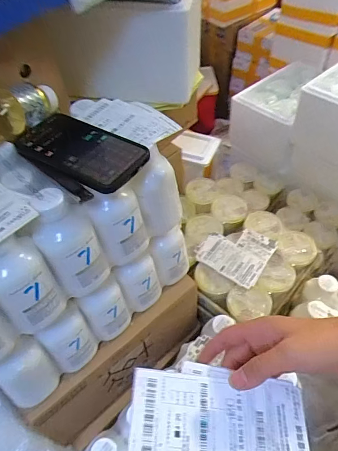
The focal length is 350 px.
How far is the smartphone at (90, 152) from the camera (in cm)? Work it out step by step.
Opposite edges: (19, 135), (129, 181)
Actual size parallel to the image plane ≈ 14.8 cm
Size in the image = √((129 - 19)² + (181 - 135)²) = 119 px
Depth = focal length × actual size / size in the image = 350 × 14.8 / 119 = 43.5 cm
